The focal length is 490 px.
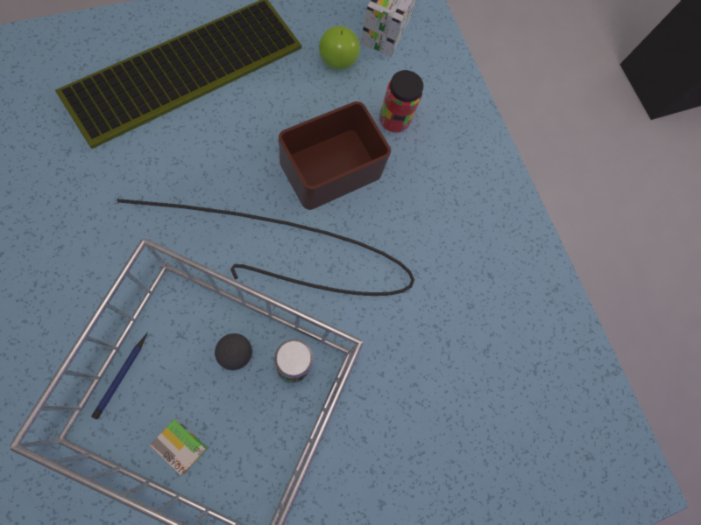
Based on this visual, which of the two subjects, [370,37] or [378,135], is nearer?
[378,135]

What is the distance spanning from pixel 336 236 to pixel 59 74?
0.584 metres

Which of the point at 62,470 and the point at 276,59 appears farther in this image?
the point at 276,59

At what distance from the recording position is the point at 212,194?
863mm

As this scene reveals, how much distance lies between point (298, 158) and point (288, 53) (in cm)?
22.7

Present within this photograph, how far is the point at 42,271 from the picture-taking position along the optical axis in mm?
791

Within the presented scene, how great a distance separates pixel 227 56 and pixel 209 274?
1.552ft

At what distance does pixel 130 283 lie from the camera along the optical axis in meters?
0.802

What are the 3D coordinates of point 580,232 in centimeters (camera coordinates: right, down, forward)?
(75.3, -9.9, 161.2)

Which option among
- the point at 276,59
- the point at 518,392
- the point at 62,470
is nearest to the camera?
the point at 62,470

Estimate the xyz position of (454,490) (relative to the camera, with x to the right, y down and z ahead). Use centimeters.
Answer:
(16.3, 35.7, 77.1)

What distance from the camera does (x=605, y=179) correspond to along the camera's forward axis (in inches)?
66.21

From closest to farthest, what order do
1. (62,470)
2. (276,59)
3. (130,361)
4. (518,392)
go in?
(62,470), (130,361), (518,392), (276,59)

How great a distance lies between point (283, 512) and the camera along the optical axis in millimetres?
610

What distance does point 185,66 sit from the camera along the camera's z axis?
35.94 inches

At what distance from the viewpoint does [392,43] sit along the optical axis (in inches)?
37.59

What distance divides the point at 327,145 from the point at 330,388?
1.438 feet

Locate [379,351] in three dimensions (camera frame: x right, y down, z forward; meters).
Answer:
(0.049, 0.148, 0.820)

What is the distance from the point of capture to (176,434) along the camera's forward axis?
2.380 ft

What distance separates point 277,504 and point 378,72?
31.32 inches

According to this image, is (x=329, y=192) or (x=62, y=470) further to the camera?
(x=329, y=192)

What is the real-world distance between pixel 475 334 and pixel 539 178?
995 mm

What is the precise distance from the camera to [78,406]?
0.728 metres
